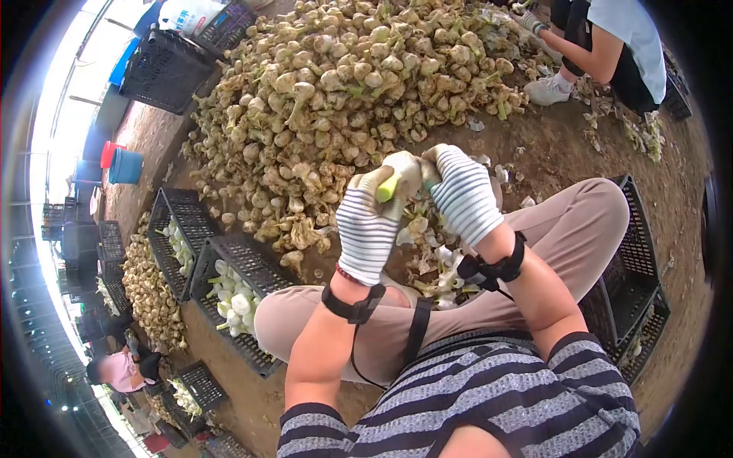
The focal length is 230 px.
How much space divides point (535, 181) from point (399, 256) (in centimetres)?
53.8

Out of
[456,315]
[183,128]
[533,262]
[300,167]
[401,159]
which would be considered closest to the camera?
[533,262]

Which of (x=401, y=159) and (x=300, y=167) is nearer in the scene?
(x=401, y=159)

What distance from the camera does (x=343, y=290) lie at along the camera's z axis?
0.964 ft

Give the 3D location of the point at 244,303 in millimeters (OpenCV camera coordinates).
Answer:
(-364, 223, 623)

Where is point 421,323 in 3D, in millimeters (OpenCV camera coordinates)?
(108, 175, 404)

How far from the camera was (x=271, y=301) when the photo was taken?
0.36 metres

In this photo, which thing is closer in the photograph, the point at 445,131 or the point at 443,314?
the point at 443,314

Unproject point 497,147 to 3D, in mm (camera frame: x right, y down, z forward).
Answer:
(423, -262, 623)

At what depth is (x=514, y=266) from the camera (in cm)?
24.3

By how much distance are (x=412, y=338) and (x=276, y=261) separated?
632 mm

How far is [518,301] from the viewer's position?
10.52 inches

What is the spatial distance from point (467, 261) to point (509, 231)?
0.248ft

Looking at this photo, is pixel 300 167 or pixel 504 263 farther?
pixel 300 167

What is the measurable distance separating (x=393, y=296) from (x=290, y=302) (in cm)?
33.0

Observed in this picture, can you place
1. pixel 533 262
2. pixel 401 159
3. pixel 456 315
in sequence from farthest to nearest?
pixel 456 315 > pixel 401 159 > pixel 533 262

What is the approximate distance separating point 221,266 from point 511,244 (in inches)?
33.63

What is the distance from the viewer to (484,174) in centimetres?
25.7

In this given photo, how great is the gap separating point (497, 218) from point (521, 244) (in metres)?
0.05

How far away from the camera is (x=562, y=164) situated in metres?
0.57

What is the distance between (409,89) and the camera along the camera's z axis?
55.2 centimetres

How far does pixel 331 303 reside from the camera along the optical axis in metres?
0.30

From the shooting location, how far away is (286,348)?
0.33 meters
